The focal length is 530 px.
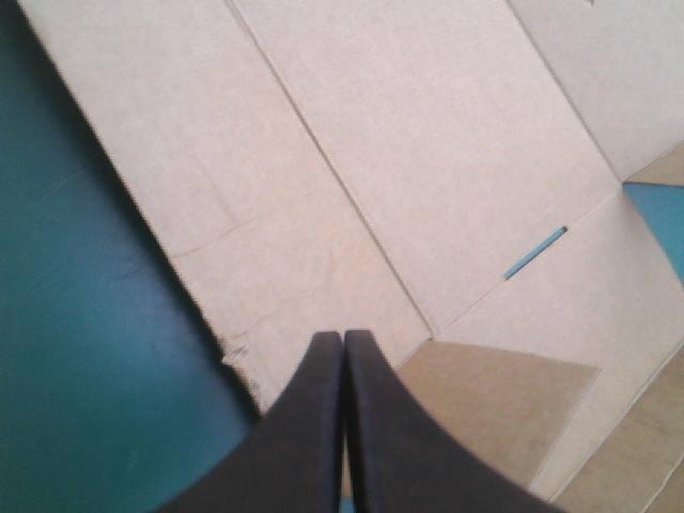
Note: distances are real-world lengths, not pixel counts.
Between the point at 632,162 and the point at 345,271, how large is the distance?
231 mm

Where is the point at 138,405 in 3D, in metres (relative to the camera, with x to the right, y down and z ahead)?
(-0.083, 0.073, 0.222)

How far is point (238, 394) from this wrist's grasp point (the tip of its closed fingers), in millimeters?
133

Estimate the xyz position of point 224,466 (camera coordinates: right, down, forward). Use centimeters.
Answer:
(-1.5, 3.1, 6.9)

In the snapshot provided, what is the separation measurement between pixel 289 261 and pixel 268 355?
4.6 centimetres

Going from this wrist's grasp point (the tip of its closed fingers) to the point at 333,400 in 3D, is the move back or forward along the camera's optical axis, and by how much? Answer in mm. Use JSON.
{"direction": "back", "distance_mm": 31}

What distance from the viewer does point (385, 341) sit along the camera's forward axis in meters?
0.27

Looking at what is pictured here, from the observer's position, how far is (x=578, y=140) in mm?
354

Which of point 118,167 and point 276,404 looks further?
point 118,167

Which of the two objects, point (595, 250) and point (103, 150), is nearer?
point (103, 150)

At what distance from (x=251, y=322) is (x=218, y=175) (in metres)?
0.07

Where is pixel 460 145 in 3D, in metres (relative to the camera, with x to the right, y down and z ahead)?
(0.073, -0.051, 0.317)

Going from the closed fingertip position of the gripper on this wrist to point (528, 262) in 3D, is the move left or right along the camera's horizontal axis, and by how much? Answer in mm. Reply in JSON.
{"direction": "right", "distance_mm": 112}

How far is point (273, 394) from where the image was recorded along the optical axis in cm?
24.1

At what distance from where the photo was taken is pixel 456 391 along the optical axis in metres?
0.22

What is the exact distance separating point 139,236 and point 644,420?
0.30m

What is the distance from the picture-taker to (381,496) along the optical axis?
2.38 inches

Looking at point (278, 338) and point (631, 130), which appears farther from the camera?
point (631, 130)

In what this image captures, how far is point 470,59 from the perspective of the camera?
1.108 feet

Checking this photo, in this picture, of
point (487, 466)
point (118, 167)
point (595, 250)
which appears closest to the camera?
point (487, 466)

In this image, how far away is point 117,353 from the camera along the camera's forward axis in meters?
0.22

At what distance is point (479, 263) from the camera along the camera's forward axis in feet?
0.99

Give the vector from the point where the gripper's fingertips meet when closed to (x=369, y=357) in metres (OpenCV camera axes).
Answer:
(0.004, -0.007, -0.019)

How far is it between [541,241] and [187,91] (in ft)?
0.72

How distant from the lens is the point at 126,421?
21.9 centimetres

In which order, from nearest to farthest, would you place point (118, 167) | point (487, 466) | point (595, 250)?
point (487, 466) → point (118, 167) → point (595, 250)

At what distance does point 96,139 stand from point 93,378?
106mm
